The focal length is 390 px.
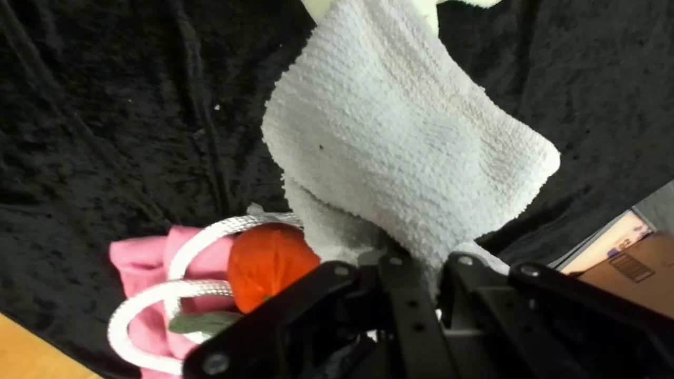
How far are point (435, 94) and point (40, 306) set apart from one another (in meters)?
0.45

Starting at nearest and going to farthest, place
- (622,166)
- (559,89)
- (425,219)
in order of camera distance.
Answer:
(425,219)
(559,89)
(622,166)

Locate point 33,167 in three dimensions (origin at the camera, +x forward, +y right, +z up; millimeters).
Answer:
(341, -269, 22)

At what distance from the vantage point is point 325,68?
0.460ft

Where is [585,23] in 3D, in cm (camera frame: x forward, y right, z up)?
(31.5, 20.1, 13.7)

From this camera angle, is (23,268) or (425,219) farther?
(23,268)

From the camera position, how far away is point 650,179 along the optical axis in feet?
1.22

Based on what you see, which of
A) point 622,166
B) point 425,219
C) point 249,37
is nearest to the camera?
point 425,219

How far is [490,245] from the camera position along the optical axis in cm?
38.6

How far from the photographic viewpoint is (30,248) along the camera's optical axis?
0.37 meters

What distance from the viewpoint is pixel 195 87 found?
32.3 cm

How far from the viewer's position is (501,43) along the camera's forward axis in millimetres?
319

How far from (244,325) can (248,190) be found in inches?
10.68

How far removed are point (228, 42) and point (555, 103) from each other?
0.28m

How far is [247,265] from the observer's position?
0.29m

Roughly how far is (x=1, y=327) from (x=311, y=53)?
18.49 inches

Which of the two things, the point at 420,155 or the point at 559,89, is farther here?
the point at 559,89

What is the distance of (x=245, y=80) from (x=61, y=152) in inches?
6.89

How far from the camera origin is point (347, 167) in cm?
14.1

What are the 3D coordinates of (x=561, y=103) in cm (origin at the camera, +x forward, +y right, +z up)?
(34.0, 19.6, 7.8)

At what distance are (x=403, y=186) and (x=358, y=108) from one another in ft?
0.11

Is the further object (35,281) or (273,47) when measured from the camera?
(35,281)

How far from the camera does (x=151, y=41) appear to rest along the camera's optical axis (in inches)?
12.15
